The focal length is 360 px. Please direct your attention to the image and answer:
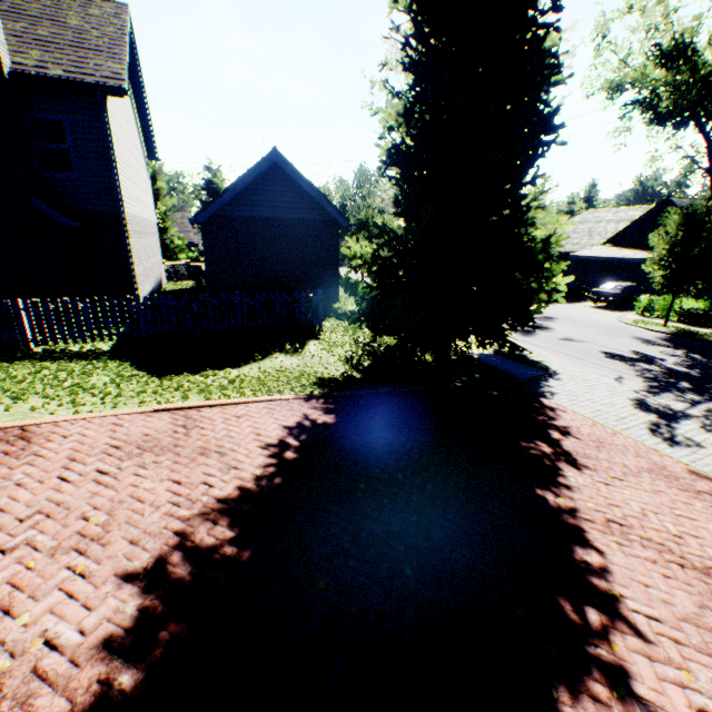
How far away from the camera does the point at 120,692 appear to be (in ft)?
8.77

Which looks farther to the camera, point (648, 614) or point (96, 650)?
point (648, 614)

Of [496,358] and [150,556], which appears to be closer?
[150,556]

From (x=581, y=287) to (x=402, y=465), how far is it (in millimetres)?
28141

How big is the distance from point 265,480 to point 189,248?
57.1 metres

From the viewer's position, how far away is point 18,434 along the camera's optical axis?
5.84 metres

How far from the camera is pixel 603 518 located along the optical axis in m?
5.30

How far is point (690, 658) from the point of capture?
341cm

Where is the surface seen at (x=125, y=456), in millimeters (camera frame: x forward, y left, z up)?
(5465, 3544, -1546)

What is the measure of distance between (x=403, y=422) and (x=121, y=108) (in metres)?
15.5

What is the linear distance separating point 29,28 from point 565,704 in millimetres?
19431

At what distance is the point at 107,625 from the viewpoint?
3.11 meters

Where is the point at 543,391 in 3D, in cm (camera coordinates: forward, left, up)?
(1080, -569, -106)

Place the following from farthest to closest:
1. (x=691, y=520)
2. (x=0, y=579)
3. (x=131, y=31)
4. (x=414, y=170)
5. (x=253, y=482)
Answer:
(x=131, y=31), (x=414, y=170), (x=691, y=520), (x=253, y=482), (x=0, y=579)

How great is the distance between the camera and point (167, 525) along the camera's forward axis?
4.25m

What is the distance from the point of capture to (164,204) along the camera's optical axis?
113 feet

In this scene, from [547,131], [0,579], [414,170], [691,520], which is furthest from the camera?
[414,170]

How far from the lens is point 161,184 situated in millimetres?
32375

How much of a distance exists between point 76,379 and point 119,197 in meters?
6.73

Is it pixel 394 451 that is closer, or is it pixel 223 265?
pixel 394 451

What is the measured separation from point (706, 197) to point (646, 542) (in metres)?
21.1

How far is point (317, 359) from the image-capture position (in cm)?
1091

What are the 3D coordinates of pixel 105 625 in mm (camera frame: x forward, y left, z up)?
(3109, 2191, -2356)
